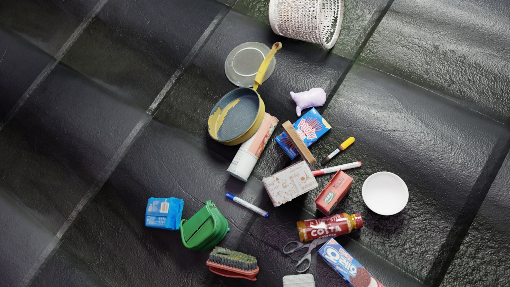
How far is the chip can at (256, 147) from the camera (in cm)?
112.2
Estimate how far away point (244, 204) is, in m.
1.09
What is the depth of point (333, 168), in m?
1.07
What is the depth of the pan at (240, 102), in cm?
113.2
